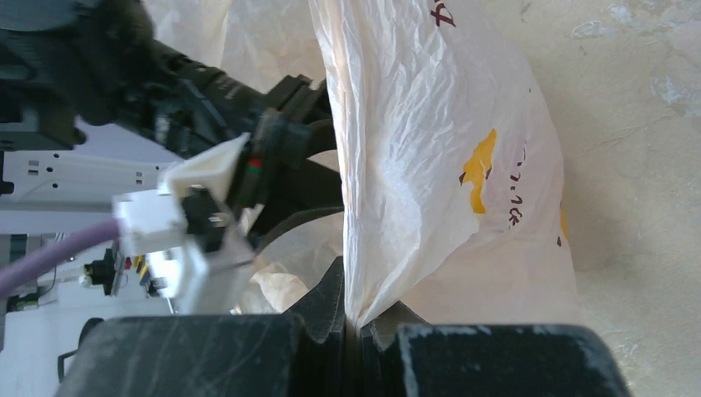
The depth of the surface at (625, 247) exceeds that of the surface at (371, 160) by 0.164 m.
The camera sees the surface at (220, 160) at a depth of 0.164 m.
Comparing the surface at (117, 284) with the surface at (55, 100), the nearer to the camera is the surface at (55, 100).
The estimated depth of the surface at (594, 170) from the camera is 0.287 m.
